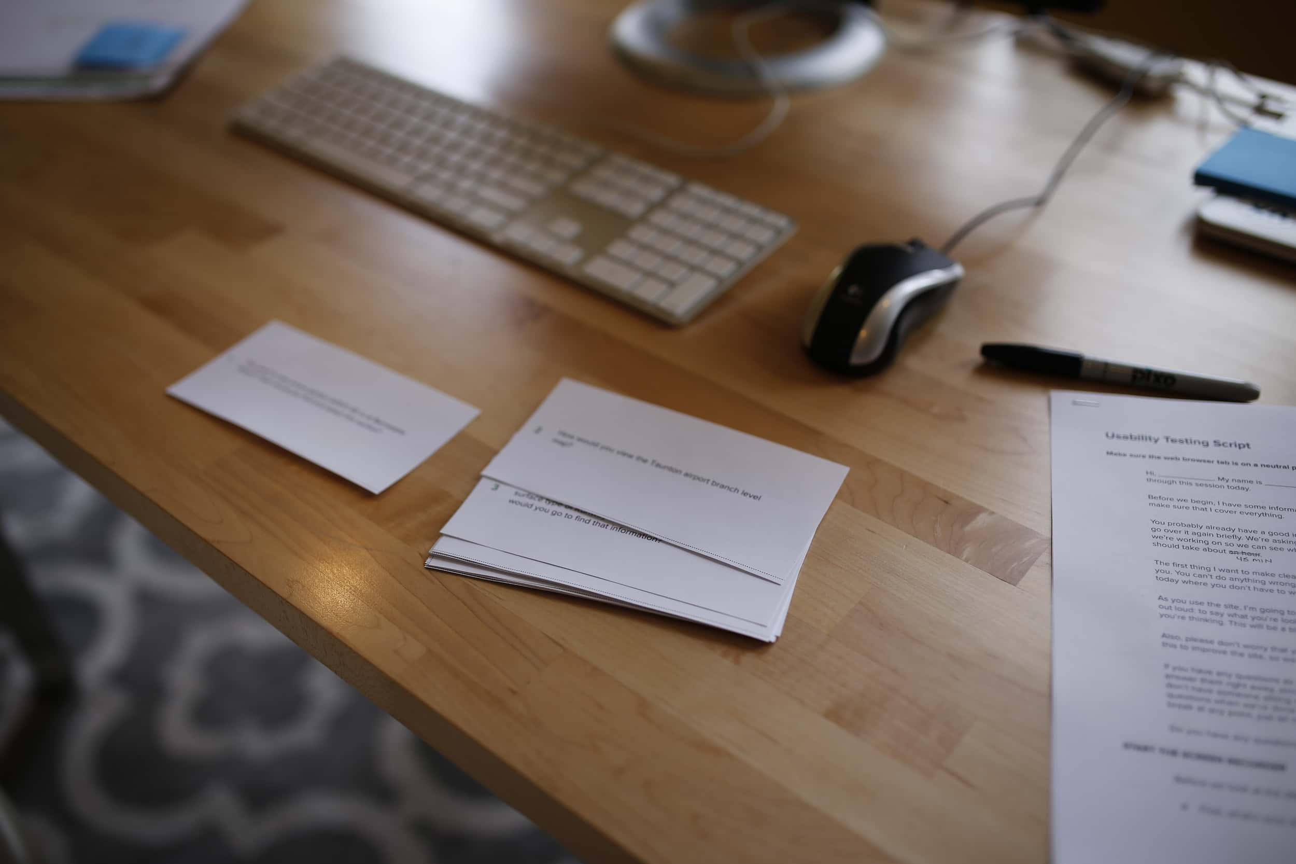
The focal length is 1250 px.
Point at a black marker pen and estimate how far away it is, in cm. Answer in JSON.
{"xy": [1118, 371], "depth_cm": 62.8}
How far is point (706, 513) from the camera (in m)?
0.580
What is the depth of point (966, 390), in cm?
63.8
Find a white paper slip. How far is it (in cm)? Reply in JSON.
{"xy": [672, 477], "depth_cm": 59.6}
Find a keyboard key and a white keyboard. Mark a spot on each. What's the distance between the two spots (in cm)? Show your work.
Keyboard key: pixel (356, 164), depth ≈ 79.4 cm
White keyboard: pixel (522, 187), depth ≈ 76.2 cm
Gap across the image ≈ 11.0 cm
Depth gap = 79.4 - 76.2 = 3.2 cm
Distance = √(gap across the image² + depth gap²) = √(11.0² + 3.2²) = 11.5 cm
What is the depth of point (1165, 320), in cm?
66.4
